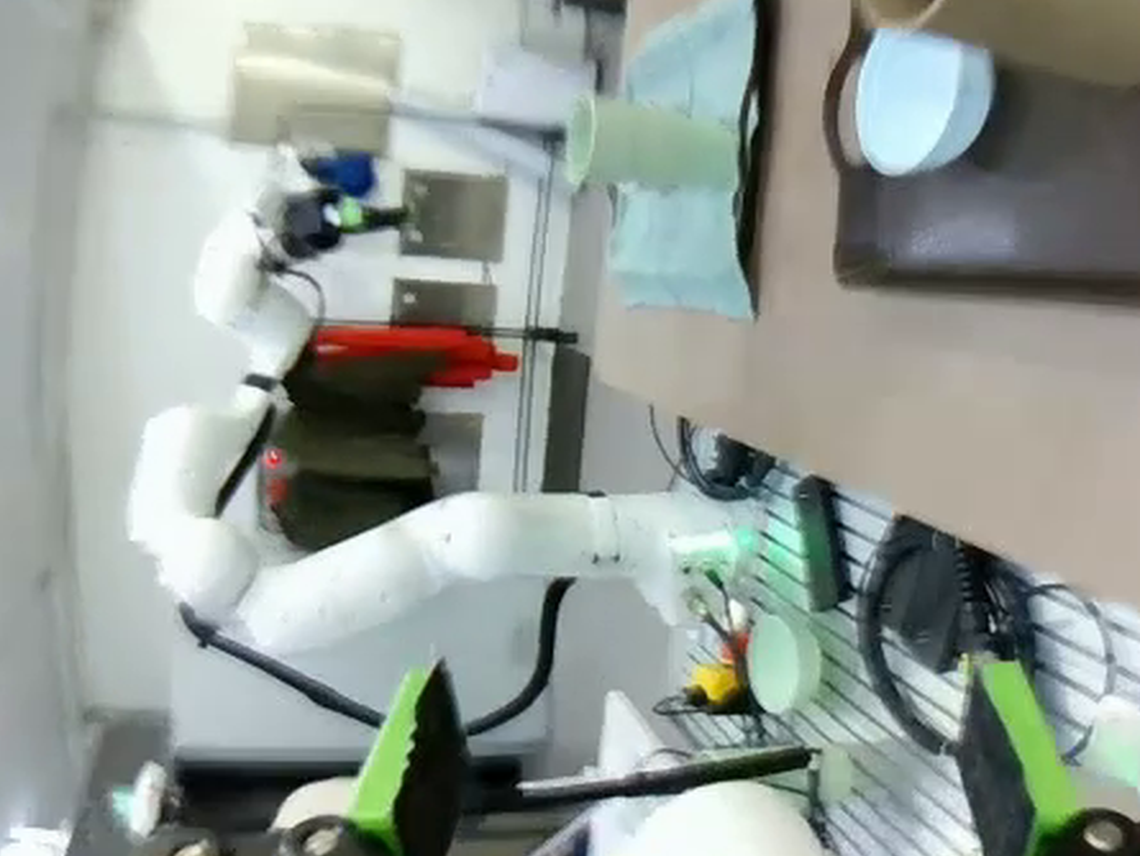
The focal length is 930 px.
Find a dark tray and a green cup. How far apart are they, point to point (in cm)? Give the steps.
Dark tray: at (1092, 193), depth ≈ 49.3 cm
Green cup: at (621, 142), depth ≈ 84.9 cm
Difference across the image ≈ 32.7 cm
Depth difference = 84.9 - 49.3 = 35.6 cm
Straight-line distance = sqrt(difference across the image^2 + depth difference^2) = sqrt(32.7^2 + 35.6^2) = 48.3 cm
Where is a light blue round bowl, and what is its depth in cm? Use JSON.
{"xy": [923, 83], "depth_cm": 55.6}
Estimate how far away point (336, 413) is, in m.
4.193
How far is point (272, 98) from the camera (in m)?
3.942
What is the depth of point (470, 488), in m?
4.629
